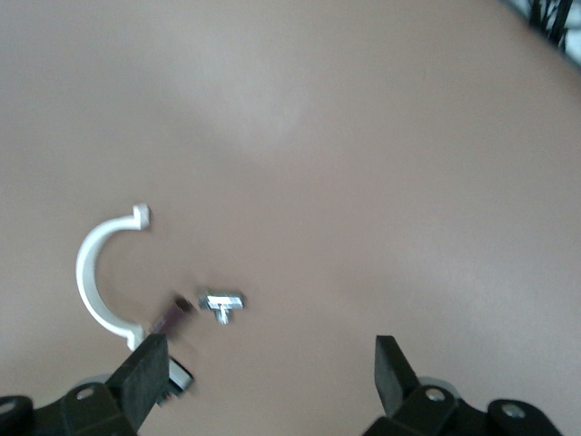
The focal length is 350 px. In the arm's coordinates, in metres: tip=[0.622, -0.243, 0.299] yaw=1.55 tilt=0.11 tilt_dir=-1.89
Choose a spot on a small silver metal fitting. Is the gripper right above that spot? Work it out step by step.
Small silver metal fitting: at (221, 303)
Where the gripper would land: (310, 255)
Gap right in the picture ~ -0.120 m
Gap up in the picture ~ -0.062 m
Picture right, in the arm's axes = (cos(yaw), sin(yaw)) = (cos(1.55), sin(1.55)) = (0.021, 1.000)
Picture up, in the arm's axes = (-sin(yaw), cos(yaw)) = (-1.000, 0.021)
Move = gap right * picture right + gap up * picture up = -0.120 * (0.021, 1.000) + (-0.062) * (-1.000, 0.021) = (0.059, -0.121) m
Goal = tip + move = (0.622, -0.243) + (0.059, -0.121) = (0.681, -0.364) m
Length of the move = sqrt(0.059**2 + (-0.121)**2) = 0.135 m
Lined up (within 0.02 m)? 0.135 >= 0.02, so no
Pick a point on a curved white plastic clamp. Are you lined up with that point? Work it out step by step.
Curved white plastic clamp: at (86, 276)
Where the gripper would land: (310, 255)
Gap right in the picture ~ -0.318 m
Gap up in the picture ~ -0.027 m
Picture right, in the arm's axes = (cos(yaw), sin(yaw)) = (cos(1.55), sin(1.55)) = (0.021, 1.000)
Picture up, in the arm's axes = (-sin(yaw), cos(yaw)) = (-1.000, 0.021)
Move = gap right * picture right + gap up * picture up = -0.318 * (0.021, 1.000) + (-0.027) * (-1.000, 0.021) = (0.020, -0.319) m
Goal = tip + move = (0.622, -0.243) + (0.020, -0.319) = (0.642, -0.562) m
Length of the move = sqrt(0.020**2 + (-0.319)**2) = 0.320 m
Lined up (within 0.02 m)? 0.320 >= 0.02, so no
